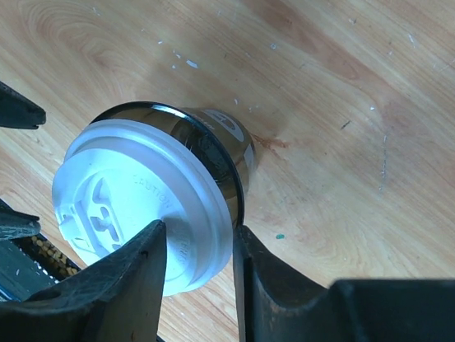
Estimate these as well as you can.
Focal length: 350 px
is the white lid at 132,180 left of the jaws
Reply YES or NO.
YES
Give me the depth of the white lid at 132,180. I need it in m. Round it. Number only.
0.14
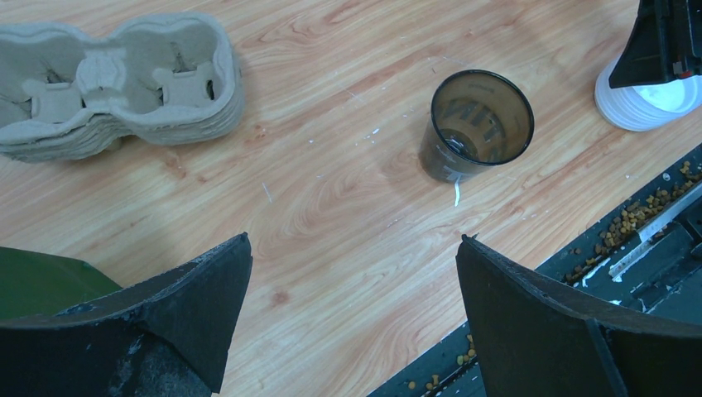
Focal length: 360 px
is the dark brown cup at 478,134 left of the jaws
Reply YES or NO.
NO
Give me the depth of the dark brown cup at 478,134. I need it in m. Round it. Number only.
0.37
